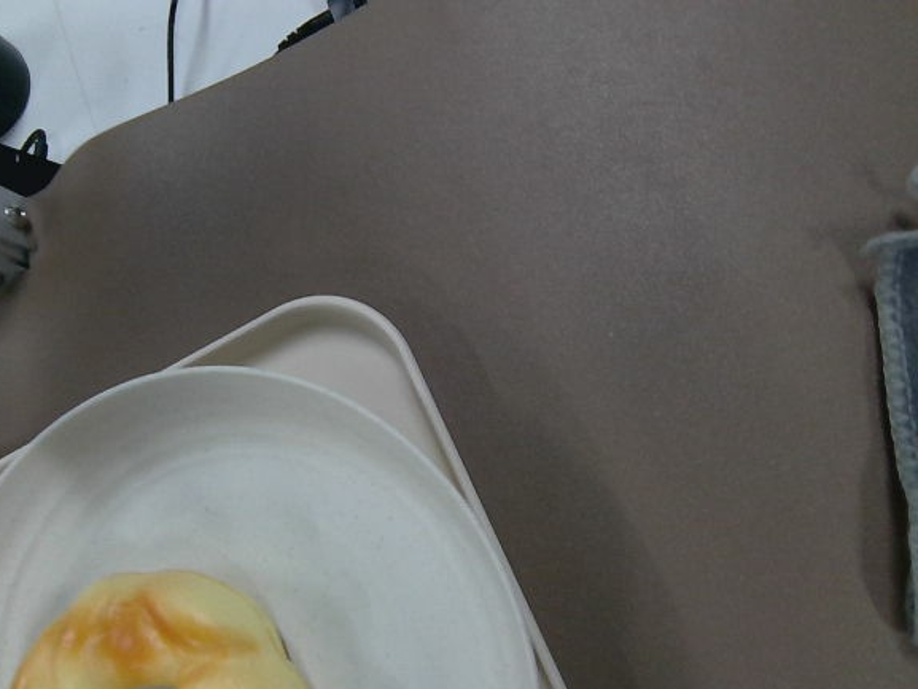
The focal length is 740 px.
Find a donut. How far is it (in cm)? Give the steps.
Location: (163, 677)
Opposite edges: (19, 667), (295, 667)
Span in the image = 295 - 19 = 276 px
Actual span ≈ 8.2 cm
Depth = focal length · actual span / span in the image = 740 · 8.2 / 276 = 22.0 cm
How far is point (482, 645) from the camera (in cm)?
20.2
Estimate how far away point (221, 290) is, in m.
0.264
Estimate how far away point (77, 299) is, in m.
0.280
